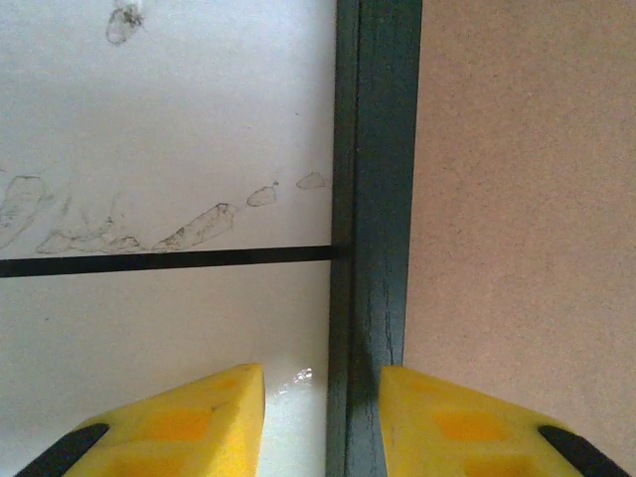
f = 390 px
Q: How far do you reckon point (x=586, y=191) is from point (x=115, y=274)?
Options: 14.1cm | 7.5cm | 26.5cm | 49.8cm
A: 14.1cm
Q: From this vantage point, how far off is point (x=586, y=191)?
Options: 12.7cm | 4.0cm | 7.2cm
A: 12.7cm
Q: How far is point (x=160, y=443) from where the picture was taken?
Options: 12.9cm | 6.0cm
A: 6.0cm
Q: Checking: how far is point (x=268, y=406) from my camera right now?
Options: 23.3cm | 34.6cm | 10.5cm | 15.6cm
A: 10.5cm
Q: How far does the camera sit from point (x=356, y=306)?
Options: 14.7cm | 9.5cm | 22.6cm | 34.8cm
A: 9.5cm
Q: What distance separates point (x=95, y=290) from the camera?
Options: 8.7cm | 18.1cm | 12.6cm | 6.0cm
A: 8.7cm
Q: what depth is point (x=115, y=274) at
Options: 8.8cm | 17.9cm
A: 8.8cm
